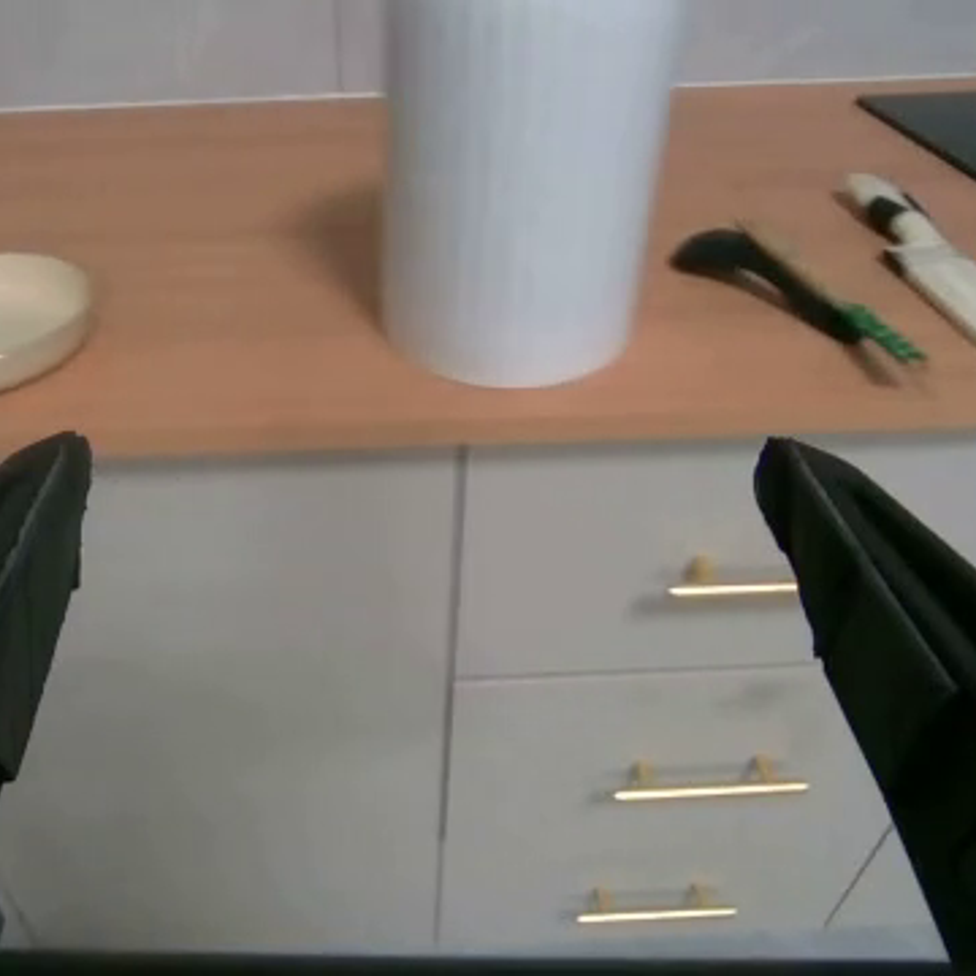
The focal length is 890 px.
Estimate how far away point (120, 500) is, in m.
0.490
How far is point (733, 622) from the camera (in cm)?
58.3
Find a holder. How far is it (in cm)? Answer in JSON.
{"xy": [524, 177], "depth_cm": 39.2}
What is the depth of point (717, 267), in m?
0.557
